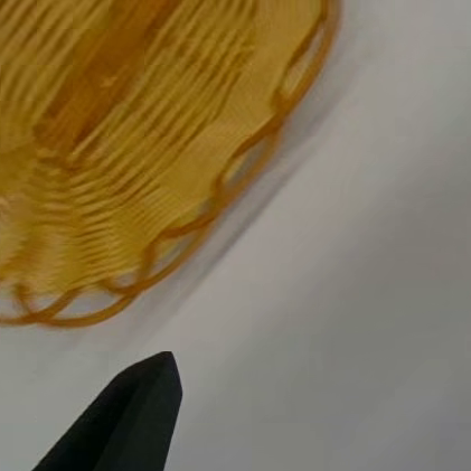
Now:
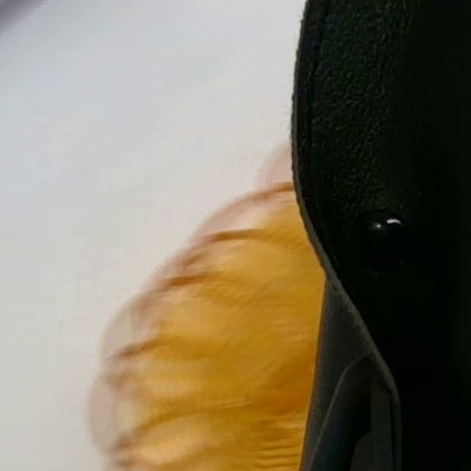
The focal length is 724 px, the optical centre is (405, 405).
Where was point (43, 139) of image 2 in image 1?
out of view
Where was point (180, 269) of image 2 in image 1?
out of view
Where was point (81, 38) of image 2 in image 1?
out of view
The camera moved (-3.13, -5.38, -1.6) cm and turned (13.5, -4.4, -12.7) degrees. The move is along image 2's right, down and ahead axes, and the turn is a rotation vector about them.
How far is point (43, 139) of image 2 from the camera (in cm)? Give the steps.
Match in image 1: out of view, so can't triangulate
Depth by eye ≈ 29.8 cm
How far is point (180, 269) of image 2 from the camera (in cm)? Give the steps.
Match in image 1: out of view, so can't triangulate
Depth by eye ≈ 25.0 cm
